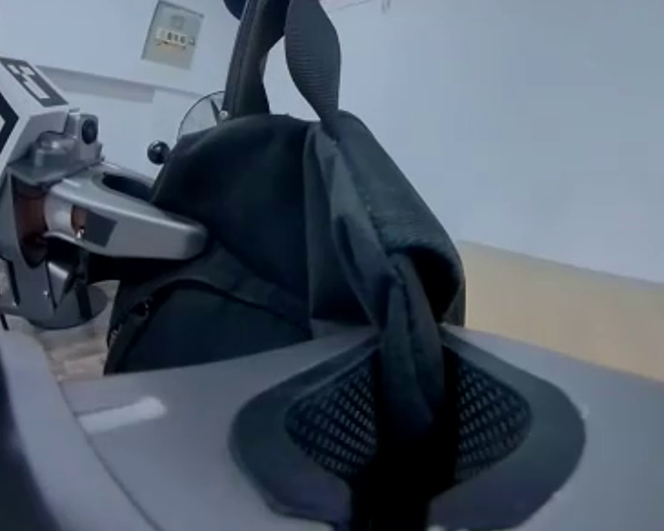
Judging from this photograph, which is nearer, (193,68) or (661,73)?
(661,73)

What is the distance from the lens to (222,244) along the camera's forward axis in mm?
183

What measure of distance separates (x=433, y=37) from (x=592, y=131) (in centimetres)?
91.5

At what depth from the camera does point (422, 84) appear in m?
1.114

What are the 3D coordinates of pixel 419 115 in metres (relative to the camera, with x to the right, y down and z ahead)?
(0.409, -0.741, 1.176)

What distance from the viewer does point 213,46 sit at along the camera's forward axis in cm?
207.8

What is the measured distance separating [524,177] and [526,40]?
0.633 metres

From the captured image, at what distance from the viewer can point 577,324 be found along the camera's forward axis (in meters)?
0.516

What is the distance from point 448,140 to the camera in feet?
3.627

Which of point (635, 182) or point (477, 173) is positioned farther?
point (477, 173)

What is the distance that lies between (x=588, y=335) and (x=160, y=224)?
768mm

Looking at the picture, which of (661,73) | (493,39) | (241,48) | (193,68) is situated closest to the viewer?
(241,48)

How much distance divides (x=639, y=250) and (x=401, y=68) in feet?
4.745

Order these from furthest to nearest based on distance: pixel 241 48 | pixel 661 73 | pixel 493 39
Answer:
pixel 493 39, pixel 661 73, pixel 241 48

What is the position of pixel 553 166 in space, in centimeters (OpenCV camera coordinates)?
(87.9, -36.5, 81.0)

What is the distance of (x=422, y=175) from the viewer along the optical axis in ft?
4.097

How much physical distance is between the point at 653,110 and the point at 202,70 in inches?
126.51

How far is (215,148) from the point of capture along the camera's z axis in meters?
0.165

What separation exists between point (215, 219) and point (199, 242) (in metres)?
0.019

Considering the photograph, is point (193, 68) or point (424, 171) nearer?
point (424, 171)

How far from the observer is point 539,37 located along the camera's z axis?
2.171 ft

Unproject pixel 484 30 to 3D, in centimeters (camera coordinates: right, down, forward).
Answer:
(64.5, -106.6, 81.3)

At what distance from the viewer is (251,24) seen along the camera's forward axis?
274mm
